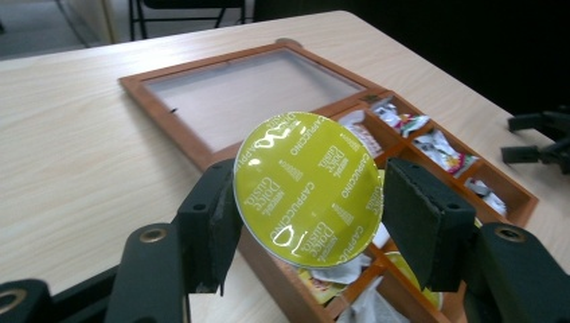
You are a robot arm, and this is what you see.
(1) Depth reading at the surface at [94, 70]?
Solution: 35.0 centimetres
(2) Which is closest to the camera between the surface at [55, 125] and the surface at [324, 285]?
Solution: The surface at [324, 285]
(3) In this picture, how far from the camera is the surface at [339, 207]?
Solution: 9.4 centimetres
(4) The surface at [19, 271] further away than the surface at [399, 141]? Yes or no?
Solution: No
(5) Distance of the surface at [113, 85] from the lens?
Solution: 34.0 centimetres
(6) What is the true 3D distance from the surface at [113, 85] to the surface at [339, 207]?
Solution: 34.6 centimetres
